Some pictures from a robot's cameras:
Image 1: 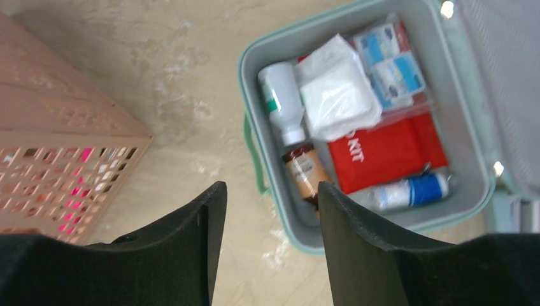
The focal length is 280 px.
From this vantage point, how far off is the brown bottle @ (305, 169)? About 33.6 centimeters.
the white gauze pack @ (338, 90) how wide About 8.0 centimeters.
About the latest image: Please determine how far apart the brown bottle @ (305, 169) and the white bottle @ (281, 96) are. About 9.3 centimeters.
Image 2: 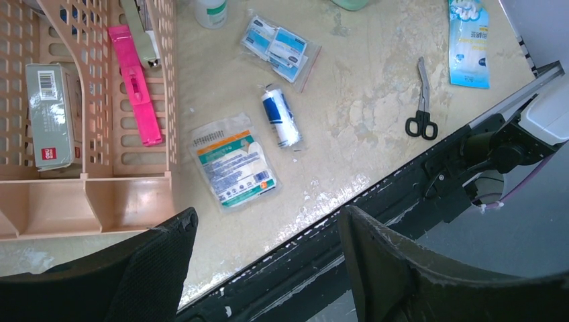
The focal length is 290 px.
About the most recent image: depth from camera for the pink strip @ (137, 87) About 37.0 centimeters.
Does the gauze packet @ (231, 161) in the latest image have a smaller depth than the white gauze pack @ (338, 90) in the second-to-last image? No.
